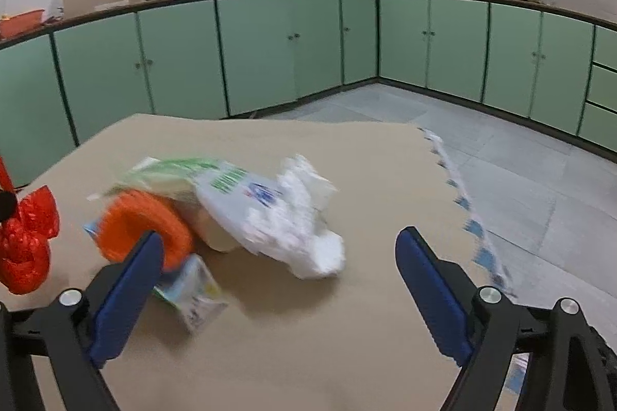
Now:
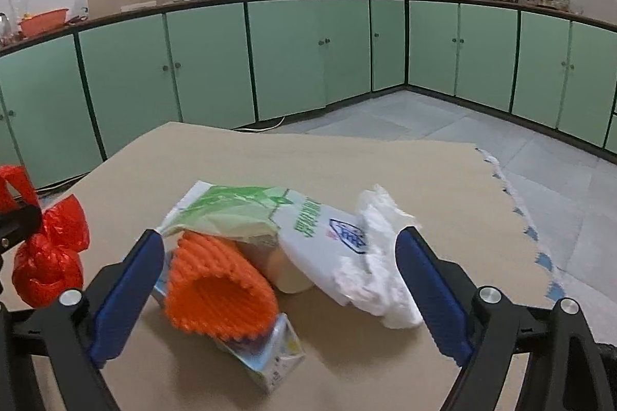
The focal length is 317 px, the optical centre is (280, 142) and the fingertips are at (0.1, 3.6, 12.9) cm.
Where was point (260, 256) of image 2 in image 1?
[189, 214]
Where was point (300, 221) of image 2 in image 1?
[219, 180]
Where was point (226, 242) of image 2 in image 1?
[157, 198]
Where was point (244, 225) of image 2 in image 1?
[168, 182]
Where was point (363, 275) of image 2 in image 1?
[265, 223]
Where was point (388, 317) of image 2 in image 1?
[291, 264]
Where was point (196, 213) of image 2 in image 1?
[135, 175]
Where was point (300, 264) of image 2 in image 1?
[217, 217]
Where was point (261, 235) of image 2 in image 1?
[184, 191]
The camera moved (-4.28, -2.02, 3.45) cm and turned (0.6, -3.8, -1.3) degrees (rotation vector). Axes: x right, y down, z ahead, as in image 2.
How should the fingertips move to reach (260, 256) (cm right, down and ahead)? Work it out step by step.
In image 1: (189, 214)
Lens distortion: too large to triangulate
Depth ≈ 19.6 cm
Right of the camera ≈ -1.3 cm
Down from the camera ≈ 7.4 cm
Offset = (right, down, depth) - fingertips = (-1.3, 7.4, 19.6) - (0.1, 3.6, 12.9) = (-1.4, 3.8, 6.7) cm
Is that point where the fingertips would close? no
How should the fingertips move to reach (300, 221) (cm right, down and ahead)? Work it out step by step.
In image 1: (219, 180)
Lens distortion: small
With the camera's turn undone = (219, 180) rotated by (-0.6, 3.8, 1.3) degrees = (240, 182)
Shift in x = 240 - 300 = -60 px
Pixels from centre = 240 - 280 = -40 px
Depth = (focal length × move right - pixels from centre × move ahead) / shift = (317 × (-4.28) - (-40) × 3.45) / (-60) = (-1356.76 - (-138)) / (-60) = -1218.76 / (-60) = 20.3 cm
Right of the camera = (x - centre x) × depth / focal length = (300 - 280) × 20.3 / 317 = 1.3 cm
Down from the camera = (y - centre y) × depth / focal length = (221 - 142) × 20.3 / 317 = 5.1 cm
Offset = (right, down, depth) - fingertips = (1.3, 5.1, 20.3) - (0.1, 3.6, 12.9) = (1.2, 1.5, 7.4) cm
Is that point where the fingertips would close? no
